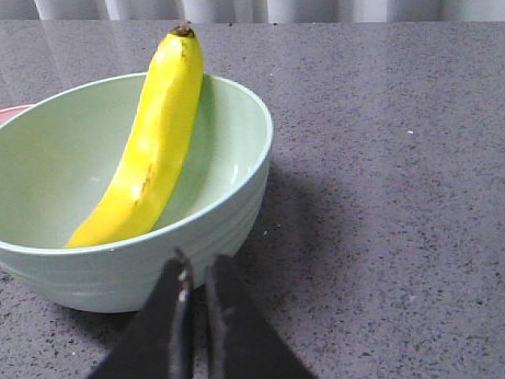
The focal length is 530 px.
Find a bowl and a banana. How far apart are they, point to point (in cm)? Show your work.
Bowl: pixel (30, 183), depth ≈ 38.8 cm
Banana: pixel (130, 207), depth ≈ 35.8 cm
Offset in the image plane ≈ 7.7 cm
Depth offset = 38.8 − 35.8 = 3.0 cm
Total distance = √(offset in the image plane² + depth offset²) = √(7.7² + 3.0²) = 8.3 cm
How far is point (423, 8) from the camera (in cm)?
64.9
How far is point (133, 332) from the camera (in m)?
0.084
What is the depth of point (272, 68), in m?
0.606
